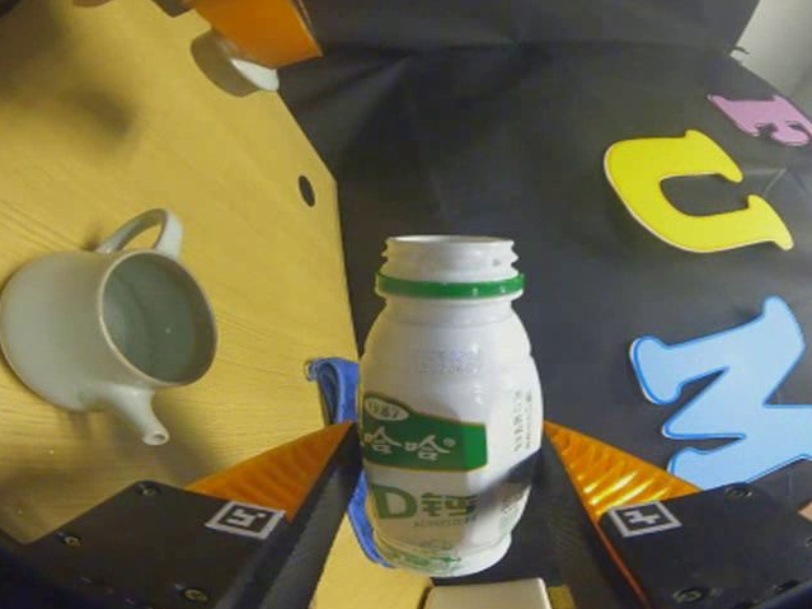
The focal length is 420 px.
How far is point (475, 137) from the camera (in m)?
0.616
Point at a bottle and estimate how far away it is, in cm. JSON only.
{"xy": [447, 403], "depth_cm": 10.9}
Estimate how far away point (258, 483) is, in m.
0.099
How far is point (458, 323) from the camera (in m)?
0.110
